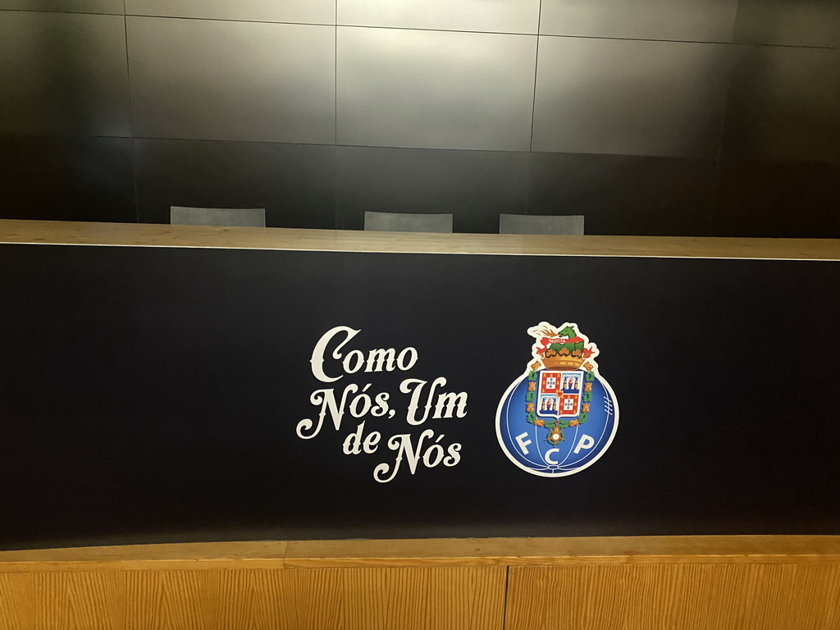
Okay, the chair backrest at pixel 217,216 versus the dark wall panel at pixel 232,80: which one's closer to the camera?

chair backrest

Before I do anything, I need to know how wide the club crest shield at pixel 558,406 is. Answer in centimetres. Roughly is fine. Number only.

40

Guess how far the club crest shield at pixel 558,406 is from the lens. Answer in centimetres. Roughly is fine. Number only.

211

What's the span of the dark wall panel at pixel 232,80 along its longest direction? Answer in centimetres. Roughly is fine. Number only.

115

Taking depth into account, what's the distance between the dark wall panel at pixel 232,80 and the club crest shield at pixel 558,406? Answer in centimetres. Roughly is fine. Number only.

322

